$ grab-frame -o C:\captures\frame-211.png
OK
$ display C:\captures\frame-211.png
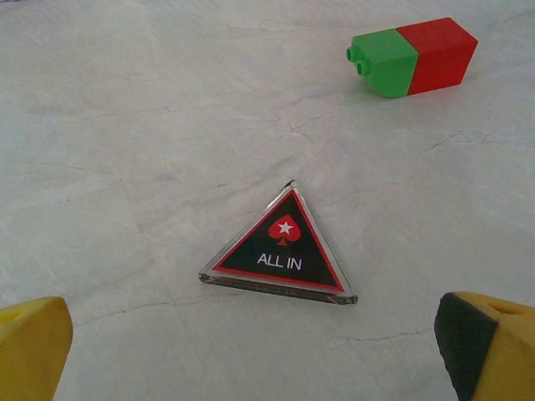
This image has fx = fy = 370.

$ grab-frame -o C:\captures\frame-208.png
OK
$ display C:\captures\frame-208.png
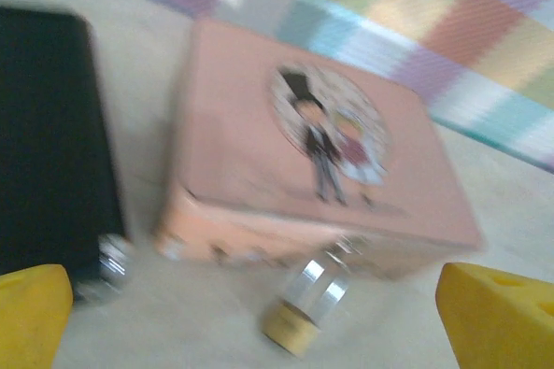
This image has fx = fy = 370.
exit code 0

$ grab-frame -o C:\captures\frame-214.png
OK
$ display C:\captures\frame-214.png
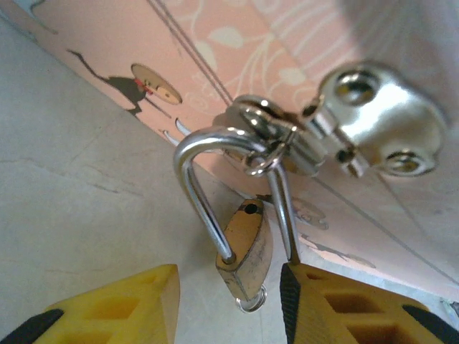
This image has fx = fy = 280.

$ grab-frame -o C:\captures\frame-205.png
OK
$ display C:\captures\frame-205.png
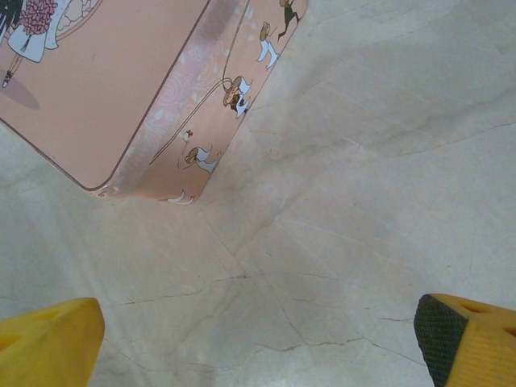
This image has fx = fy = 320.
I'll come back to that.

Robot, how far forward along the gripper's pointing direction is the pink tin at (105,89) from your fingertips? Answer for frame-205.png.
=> The pink tin at (105,89) is 0.103 m ahead.
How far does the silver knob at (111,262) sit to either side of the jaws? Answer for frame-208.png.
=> Just about 0.069 m left.
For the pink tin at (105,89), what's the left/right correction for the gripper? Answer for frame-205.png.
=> Just about 0.079 m left.
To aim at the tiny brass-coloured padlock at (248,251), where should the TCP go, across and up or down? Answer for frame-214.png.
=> Go 0.006 m right and 0.007 m up.
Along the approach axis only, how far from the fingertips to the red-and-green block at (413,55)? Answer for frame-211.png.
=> 0.162 m from the fingertips.
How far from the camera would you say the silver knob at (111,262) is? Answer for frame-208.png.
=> I'd say 0.180 m.
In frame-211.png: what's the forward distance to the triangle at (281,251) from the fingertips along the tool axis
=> 0.069 m ahead.
